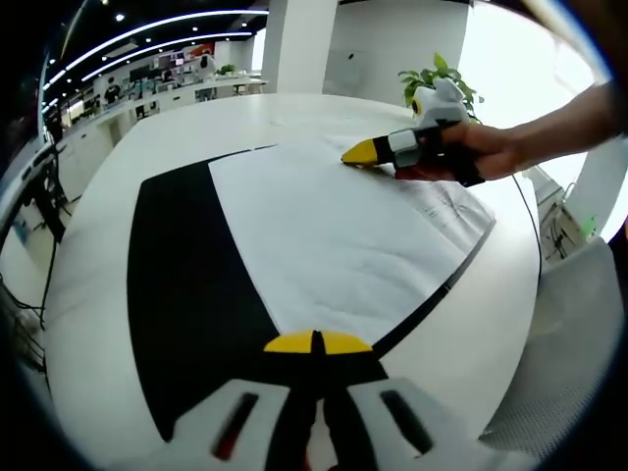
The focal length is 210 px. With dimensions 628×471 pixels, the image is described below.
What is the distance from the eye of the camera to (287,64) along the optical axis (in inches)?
76.98

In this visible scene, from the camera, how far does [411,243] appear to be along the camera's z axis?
0.595 feet

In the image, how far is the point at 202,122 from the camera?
0.427 m

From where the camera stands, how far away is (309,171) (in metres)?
0.256

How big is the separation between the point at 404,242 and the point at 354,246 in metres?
0.051

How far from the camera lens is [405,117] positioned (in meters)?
0.837

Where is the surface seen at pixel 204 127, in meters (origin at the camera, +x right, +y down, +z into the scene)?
(-0.267, -0.260, 0.393)

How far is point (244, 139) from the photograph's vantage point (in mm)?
334

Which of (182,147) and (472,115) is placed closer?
(182,147)

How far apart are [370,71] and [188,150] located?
3.098 meters

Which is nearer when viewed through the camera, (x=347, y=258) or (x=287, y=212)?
(x=347, y=258)

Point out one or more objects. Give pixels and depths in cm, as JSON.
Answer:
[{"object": "blank page", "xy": [334, 236], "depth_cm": 18.0}, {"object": "black cover", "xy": [185, 295], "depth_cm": 12.5}]

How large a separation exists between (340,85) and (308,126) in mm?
3206

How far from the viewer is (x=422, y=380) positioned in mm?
102

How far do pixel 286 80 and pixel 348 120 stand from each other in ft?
7.827

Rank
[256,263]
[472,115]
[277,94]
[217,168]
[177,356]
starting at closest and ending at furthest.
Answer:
[177,356], [256,263], [217,168], [472,115], [277,94]

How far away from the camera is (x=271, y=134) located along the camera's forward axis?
1.175 feet

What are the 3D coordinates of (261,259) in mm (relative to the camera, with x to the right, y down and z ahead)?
(-42, 19, 156)
